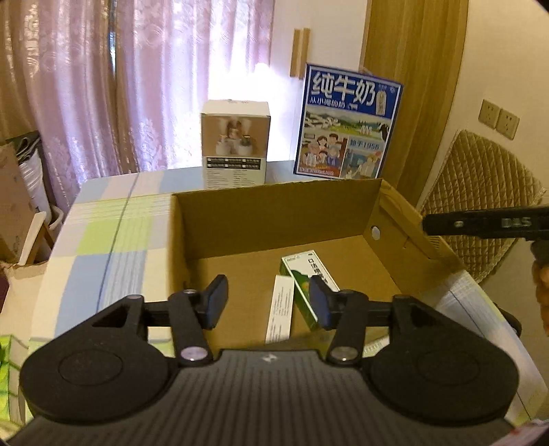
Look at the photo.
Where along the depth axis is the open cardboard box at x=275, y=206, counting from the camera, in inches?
14.8 inches
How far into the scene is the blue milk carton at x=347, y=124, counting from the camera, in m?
0.543 metres
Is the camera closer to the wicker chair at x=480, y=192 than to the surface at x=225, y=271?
No
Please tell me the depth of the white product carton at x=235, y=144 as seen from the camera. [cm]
46.5 centimetres
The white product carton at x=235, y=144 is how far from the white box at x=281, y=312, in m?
0.315 metres
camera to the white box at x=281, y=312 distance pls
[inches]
11.7 inches
